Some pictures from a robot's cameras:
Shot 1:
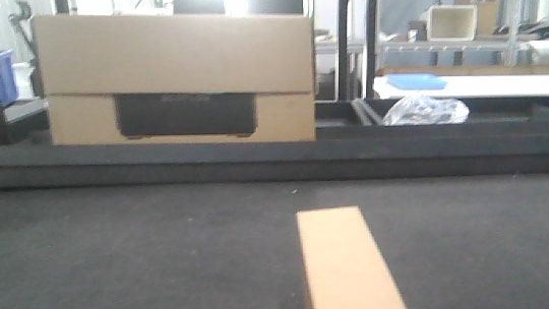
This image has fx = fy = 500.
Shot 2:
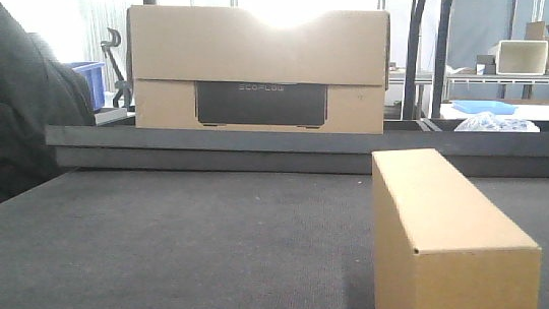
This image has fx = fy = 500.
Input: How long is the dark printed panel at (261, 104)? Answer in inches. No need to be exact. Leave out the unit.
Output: 9
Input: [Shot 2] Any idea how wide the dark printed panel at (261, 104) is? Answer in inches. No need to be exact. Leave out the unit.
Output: 3
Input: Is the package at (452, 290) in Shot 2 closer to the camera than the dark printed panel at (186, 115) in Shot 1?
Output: Yes
